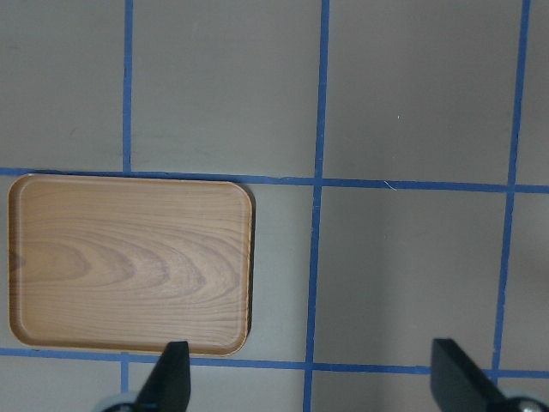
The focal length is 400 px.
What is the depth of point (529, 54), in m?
0.488
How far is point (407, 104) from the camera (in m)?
0.495
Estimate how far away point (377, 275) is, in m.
0.511
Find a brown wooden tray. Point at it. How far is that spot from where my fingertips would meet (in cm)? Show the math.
Where the fingertips would meet: at (307, 350), depth: about 16.0 cm
Brown wooden tray: at (124, 263), depth: about 51.4 cm
Forward = object depth - fingertip depth = 51.4 - 16.0 = 35.4 cm
Right of the fingertips: about -20.9 cm
Down from the fingertips: about 1.5 cm
Distance = sqrt(forward^2 + right^2 + down^2) = sqrt(35.4^2 + (-20.9)^2 + 1.5^2) = 41.1 cm
